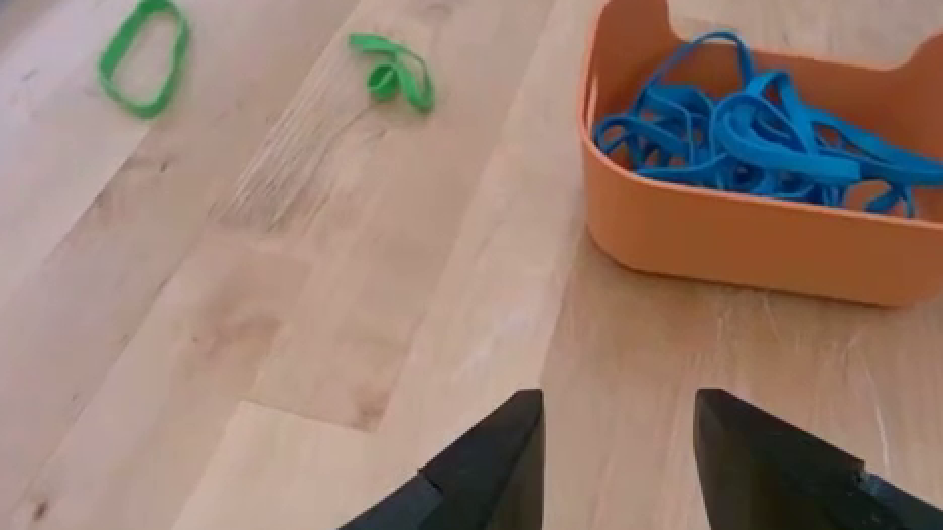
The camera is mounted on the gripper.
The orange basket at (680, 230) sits 12.0 cm from the gripper's fingertips.
